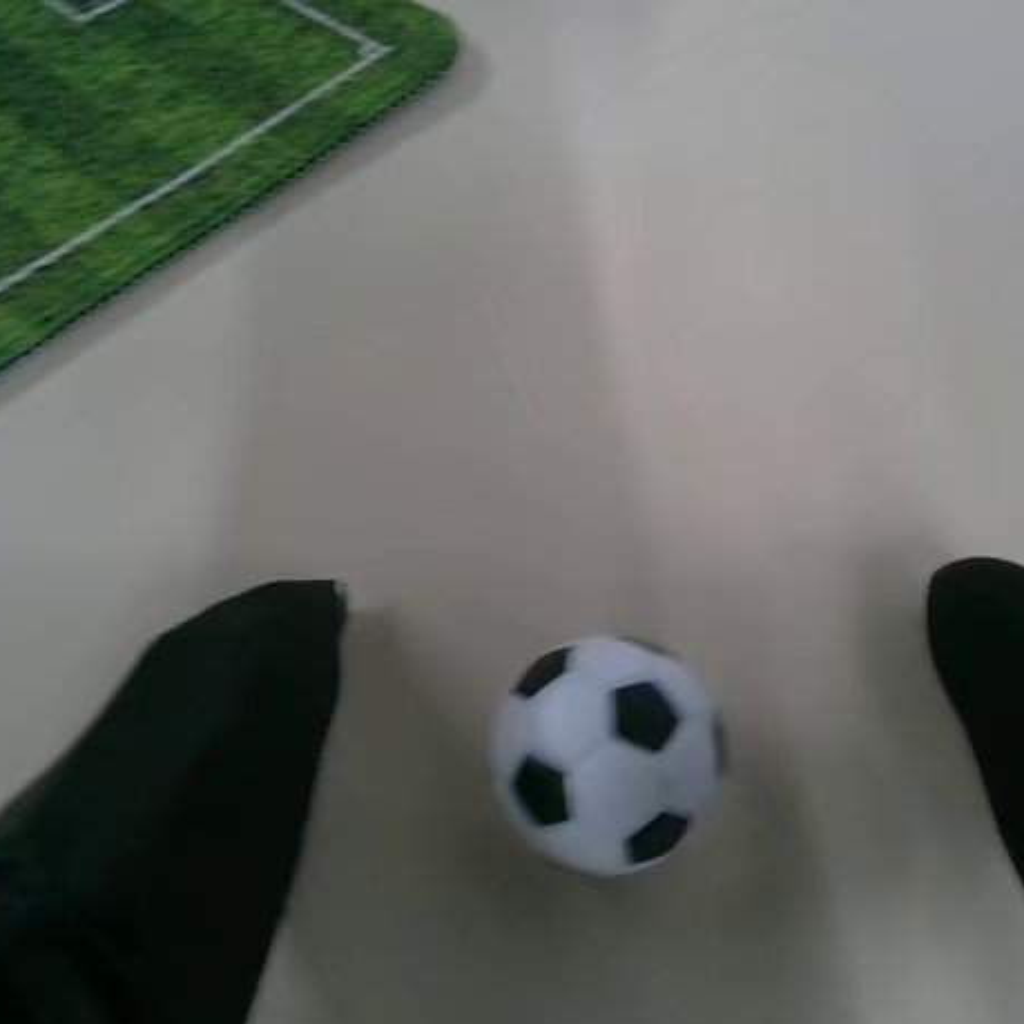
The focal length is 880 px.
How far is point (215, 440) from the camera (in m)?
0.110
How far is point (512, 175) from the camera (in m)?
0.135
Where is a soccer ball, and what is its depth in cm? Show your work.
Location: (610, 752)
Opposite edges: (536, 849), (673, 657)
Size in the image = sqrt((673 - 536)^2 + (849 - 657)^2) = 236 px
Physical size ≈ 2.2 cm
Depth = focal length * physical size / size in the image = 880 * 2.2 / 236 = 8.2 cm
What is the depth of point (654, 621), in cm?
10.4
